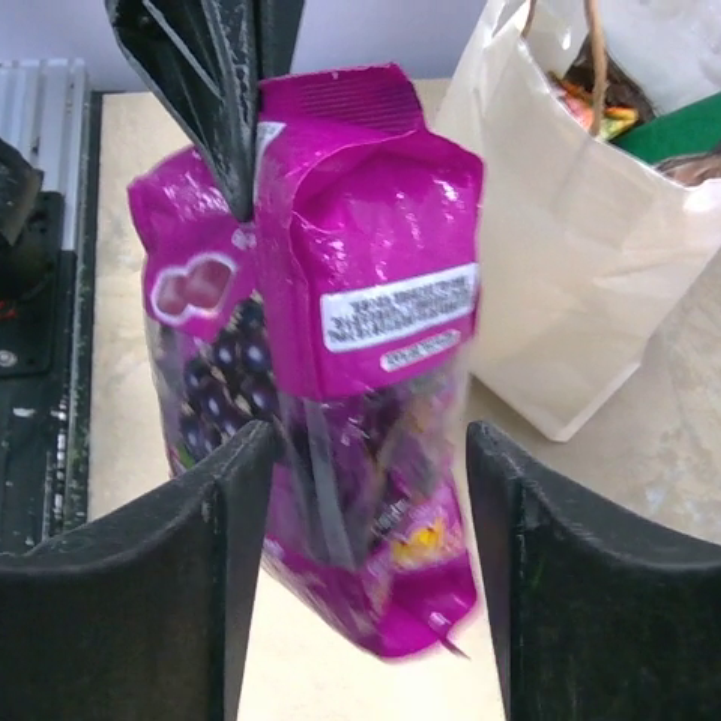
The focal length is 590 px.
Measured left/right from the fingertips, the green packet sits 21.9 centimeters to the right.
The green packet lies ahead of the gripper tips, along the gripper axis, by 28.4 centimeters.
